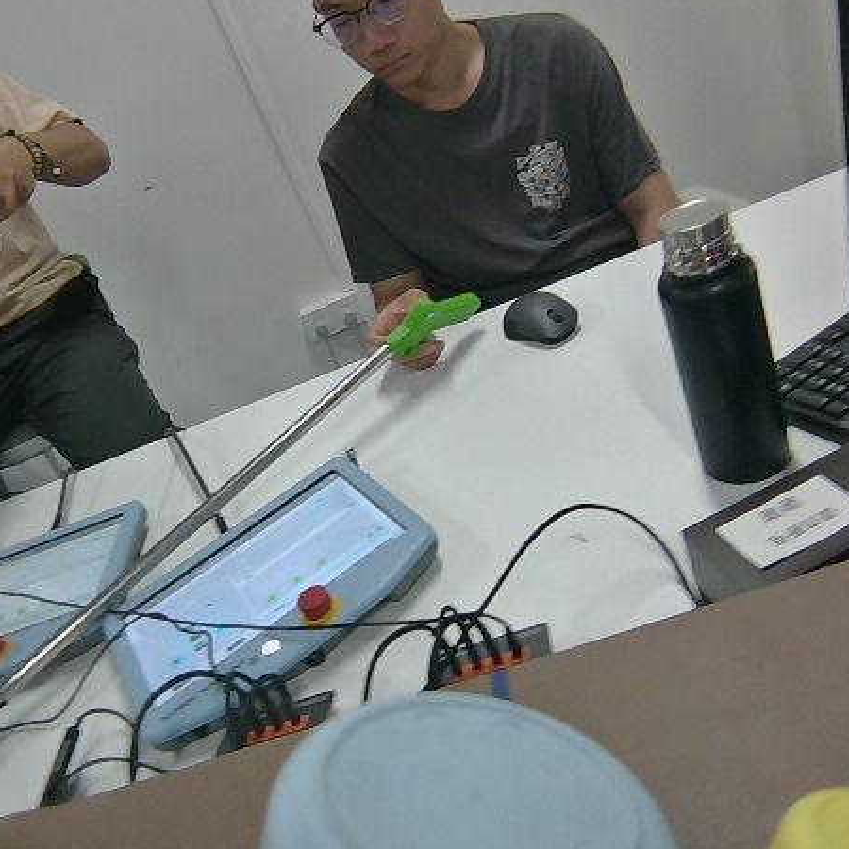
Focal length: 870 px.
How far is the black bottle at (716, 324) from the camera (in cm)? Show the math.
True size ≈ 21.4 cm
Opposite edges: (690, 203), (751, 479)
Size in the image = √((751 − 690)² + (479 − 203)²) = 283 px
Depth = focal length × true size / size in the image = 870 × 21.4 / 283 = 65.8 cm
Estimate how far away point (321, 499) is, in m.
0.866
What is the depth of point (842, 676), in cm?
41.4
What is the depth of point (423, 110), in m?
1.206
